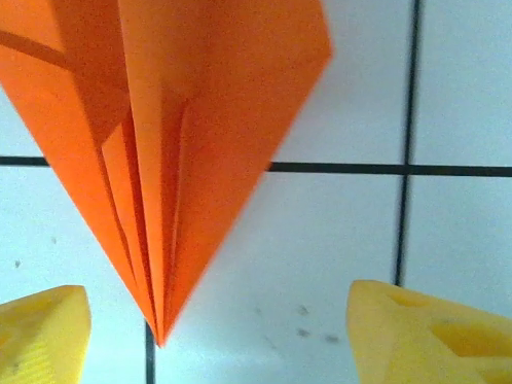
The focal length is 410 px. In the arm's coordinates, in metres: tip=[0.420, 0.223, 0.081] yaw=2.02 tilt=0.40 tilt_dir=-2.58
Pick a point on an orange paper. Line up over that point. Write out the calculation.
Orange paper: at (156, 80)
Where the gripper would land: (222, 241)
Error right in the picture ≈ -0.021 m
Error up in the picture ≈ 0.057 m
Picture right, in the arm's axes = (cos(yaw), sin(yaw)) = (cos(2.02), sin(2.02)) = (-0.434, 0.901)
Picture up, in the arm's axes = (-sin(yaw), cos(yaw)) = (-0.901, -0.434)
Move = error right × picture right + error up × picture up = -0.021 × (-0.434, 0.901) + 0.057 × (-0.901, -0.434) = (-0.042, -0.044) m
Target = tip + move = (0.420, 0.223) + (-0.042, -0.044) = (0.378, 0.179) m
Distance to move = √((-0.042)² + (-0.044)²) = 0.061 m
Lined up to begin with (within 0.02 m)? 0.061 ≥ 0.02, so no
